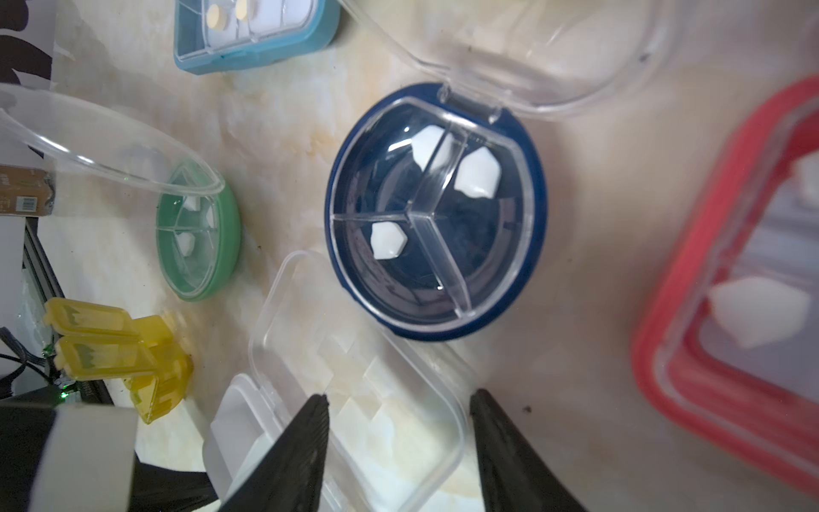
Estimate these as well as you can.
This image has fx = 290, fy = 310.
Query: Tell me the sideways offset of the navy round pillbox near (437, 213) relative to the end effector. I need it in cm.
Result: Should be 1.1 centimetres to the right.
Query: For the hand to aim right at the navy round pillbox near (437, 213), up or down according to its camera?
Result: Should be up.
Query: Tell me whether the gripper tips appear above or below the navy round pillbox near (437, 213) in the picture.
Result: In the picture, the gripper tips are below the navy round pillbox near (437, 213).
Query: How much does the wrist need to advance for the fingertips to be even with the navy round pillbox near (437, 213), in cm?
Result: That'd be 2.9 centimetres.
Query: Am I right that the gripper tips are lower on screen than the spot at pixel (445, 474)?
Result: No.
